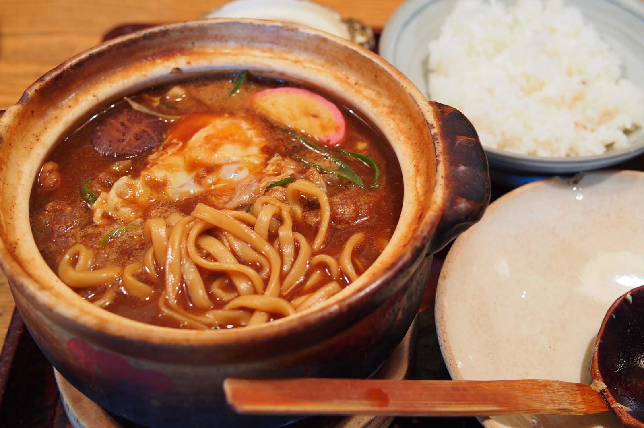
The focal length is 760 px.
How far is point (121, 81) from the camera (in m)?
0.376
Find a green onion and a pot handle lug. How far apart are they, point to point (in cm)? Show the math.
Green onion: pixel (330, 157), depth ≈ 37.4 cm
Pot handle lug: pixel (459, 176), depth ≈ 30.8 cm
Gap in the image plane ≈ 5.3 cm
Depth gap = 37.4 - 30.8 = 6.6 cm
Distance = √(gap in the image plane² + depth gap²) = √(5.3² + 6.6²) = 8.5 cm
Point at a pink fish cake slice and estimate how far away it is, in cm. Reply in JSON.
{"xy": [302, 112], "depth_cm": 38.7}
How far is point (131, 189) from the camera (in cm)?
34.9
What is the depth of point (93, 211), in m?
0.344
